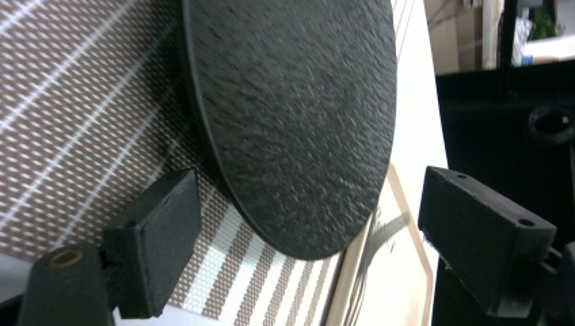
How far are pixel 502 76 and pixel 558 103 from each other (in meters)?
0.227

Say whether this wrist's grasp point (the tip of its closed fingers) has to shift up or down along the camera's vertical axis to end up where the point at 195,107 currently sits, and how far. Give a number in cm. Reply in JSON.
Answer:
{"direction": "up", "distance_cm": 2.3}

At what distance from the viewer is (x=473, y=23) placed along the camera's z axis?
1388 mm

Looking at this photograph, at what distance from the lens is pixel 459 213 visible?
8.2 cm

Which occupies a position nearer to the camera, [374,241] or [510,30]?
[374,241]

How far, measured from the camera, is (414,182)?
1.421 ft

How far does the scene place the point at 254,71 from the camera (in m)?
0.120

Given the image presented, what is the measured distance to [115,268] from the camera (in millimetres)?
61

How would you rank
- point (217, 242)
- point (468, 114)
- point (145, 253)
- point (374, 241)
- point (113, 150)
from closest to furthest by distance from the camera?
point (145, 253) < point (113, 150) < point (217, 242) < point (374, 241) < point (468, 114)

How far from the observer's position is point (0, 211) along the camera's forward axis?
0.069 m

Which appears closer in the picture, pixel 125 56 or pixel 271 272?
pixel 125 56

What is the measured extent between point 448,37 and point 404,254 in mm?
1454

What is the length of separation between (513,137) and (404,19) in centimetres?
128.9

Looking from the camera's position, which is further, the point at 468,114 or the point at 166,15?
the point at 468,114

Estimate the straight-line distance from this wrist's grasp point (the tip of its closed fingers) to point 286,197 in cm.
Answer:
2.7

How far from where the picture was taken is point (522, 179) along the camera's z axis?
122.5 cm

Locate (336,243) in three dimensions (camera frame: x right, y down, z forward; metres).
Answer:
(0.028, 0.046, 0.168)

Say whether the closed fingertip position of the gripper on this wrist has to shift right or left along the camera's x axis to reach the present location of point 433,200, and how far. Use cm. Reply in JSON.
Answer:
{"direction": "right", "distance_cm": 3.7}

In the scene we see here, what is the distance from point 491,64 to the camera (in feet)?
4.693

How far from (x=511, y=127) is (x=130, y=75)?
1573 millimetres

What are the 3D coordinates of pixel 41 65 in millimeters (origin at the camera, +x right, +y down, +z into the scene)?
(-62, -25, 74)

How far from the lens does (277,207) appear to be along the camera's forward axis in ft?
0.417

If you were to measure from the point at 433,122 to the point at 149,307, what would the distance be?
0.568 m

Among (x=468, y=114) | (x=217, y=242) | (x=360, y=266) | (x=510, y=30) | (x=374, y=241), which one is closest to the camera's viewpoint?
(x=217, y=242)

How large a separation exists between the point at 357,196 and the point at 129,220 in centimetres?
16.0

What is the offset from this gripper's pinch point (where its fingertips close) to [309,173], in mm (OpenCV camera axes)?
(3, -2, 47)

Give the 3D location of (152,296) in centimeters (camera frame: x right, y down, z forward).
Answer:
(-3.0, 3.0, 6.5)
